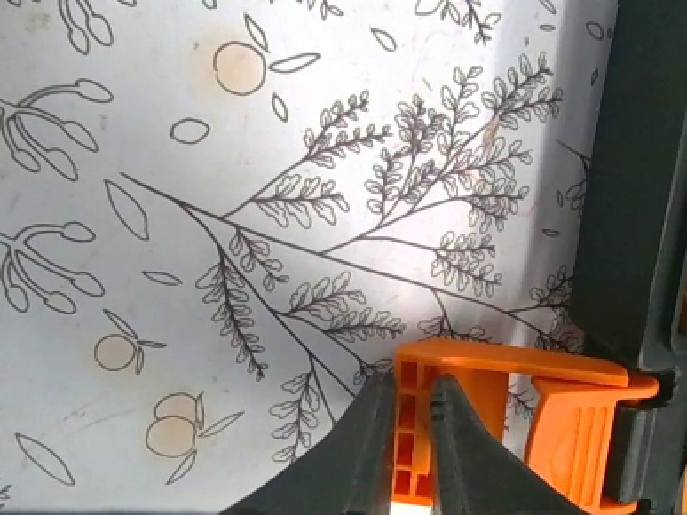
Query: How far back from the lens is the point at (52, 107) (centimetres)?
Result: Approx. 11.6 cm
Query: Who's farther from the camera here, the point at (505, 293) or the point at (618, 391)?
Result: The point at (505, 293)
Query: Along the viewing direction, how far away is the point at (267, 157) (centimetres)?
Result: Approx. 12.9 cm
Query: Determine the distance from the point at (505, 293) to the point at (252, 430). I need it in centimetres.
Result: Approx. 6.3 cm
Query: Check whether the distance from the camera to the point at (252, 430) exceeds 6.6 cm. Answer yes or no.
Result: Yes
